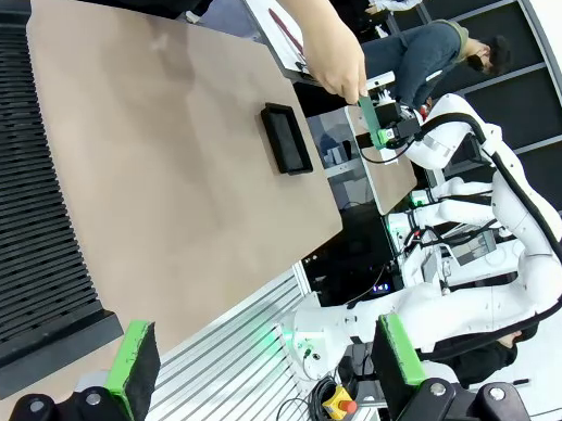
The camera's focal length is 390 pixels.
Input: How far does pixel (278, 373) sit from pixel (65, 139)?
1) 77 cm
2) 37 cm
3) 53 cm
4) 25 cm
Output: 1
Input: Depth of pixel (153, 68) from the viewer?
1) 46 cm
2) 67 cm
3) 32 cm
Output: 2
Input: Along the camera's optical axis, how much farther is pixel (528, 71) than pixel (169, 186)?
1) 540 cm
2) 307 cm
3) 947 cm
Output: 2
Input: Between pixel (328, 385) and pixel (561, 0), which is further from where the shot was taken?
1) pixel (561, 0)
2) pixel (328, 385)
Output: 1
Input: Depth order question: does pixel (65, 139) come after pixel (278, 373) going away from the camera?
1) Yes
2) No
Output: 2
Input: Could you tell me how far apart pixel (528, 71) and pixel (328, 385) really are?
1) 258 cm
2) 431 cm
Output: 2
